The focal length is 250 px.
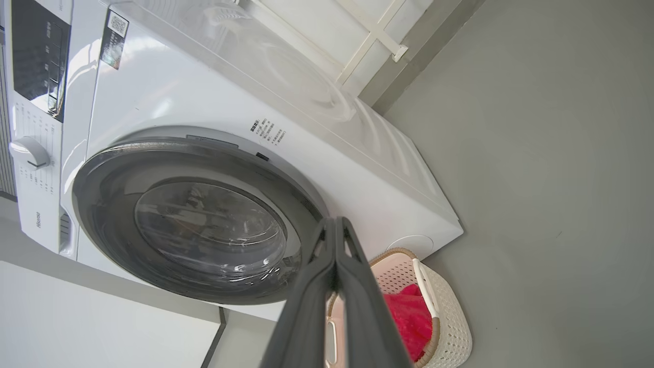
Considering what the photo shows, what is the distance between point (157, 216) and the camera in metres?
0.48

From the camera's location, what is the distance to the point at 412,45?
1.02 m

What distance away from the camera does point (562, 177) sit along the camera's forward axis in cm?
41.6

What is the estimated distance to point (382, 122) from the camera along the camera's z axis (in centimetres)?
70.2

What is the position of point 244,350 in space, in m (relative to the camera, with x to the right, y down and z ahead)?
(-0.403, 0.846, 1.270)

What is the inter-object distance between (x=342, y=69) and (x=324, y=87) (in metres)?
0.62

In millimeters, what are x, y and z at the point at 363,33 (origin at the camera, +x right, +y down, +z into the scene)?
(164, -627, 1036)

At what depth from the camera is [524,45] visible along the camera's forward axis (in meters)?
0.62

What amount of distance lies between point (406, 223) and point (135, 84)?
1.586 ft

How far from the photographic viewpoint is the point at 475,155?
597mm

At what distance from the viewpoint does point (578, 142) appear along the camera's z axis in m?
0.42

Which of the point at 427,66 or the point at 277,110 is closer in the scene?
the point at 277,110

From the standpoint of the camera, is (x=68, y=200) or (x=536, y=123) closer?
(x=68, y=200)

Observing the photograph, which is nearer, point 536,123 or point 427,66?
point 536,123

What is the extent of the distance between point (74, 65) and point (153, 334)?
5.881ft

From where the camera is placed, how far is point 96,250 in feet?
1.70

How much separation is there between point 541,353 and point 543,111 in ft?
1.46

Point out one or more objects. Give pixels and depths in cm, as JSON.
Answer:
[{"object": "dark QR sticker", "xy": [116, 38], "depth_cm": 28.8}]
